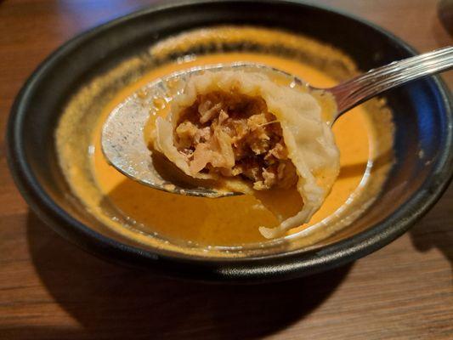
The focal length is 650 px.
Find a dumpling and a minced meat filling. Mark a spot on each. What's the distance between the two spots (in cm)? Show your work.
Dumpling: at (251, 138), depth ≈ 16.9 cm
Minced meat filling: at (234, 139), depth ≈ 16.9 cm
Difference in the image plane ≈ 0.4 cm
Depth difference = 16.9 - 16.9 = 0.0 cm
Distance = √(difference in the image plane² + depth difference²) = √(0.4² + 0.0²) = 0.4 cm
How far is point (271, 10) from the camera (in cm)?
23.4
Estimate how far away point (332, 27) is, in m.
0.226
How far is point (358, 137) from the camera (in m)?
0.213
